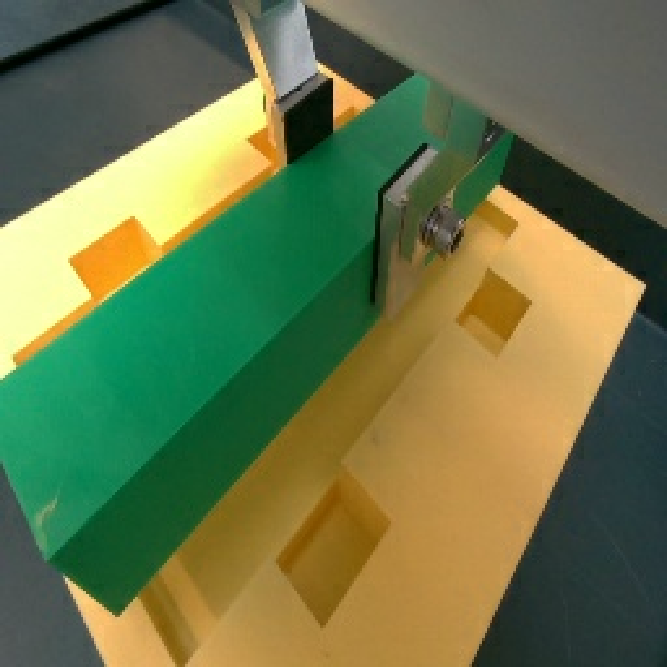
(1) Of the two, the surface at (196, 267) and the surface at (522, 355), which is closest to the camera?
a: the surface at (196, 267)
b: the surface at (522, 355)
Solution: a
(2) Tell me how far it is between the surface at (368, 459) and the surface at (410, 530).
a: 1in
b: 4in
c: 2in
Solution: a
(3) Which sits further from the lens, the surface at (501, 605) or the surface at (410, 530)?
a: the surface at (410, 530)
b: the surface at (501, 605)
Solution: b
